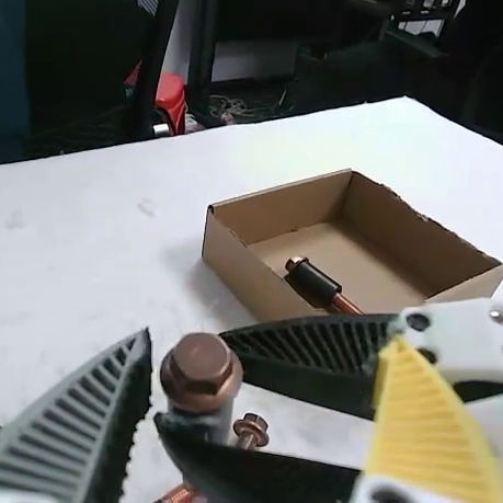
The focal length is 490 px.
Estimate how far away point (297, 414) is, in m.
0.29
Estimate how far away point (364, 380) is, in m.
0.12
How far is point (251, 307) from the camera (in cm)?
34.7
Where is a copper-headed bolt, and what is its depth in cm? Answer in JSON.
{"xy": [201, 367], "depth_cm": 12.3}
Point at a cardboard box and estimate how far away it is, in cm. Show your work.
Position in the image: (228, 241)
Edges: (202, 252), (455, 235)
Size in pixels = √((455 - 202)² + (252 - 235)²) = 254 px
Actual size ≈ 18.7 cm
Depth = focal length × actual size / size in pixels = 490 × 18.7 / 254 = 36.1 cm
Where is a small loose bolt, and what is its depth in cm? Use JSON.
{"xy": [250, 429], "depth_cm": 26.2}
